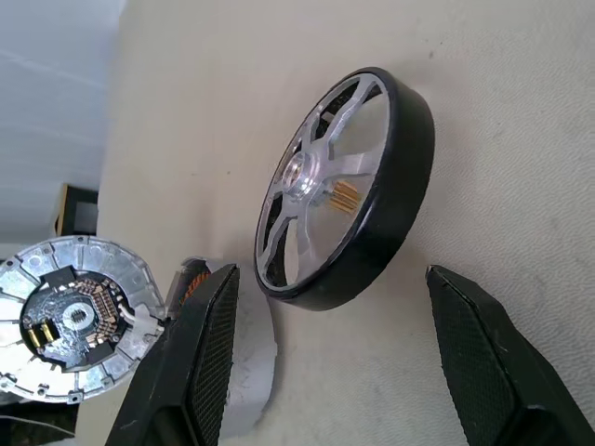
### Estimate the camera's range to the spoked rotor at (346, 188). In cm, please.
11.8

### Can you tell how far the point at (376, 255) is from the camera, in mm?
95

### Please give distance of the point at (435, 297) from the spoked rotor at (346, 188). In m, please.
0.042

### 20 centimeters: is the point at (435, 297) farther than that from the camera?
No.

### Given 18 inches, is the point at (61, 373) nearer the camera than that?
Yes.

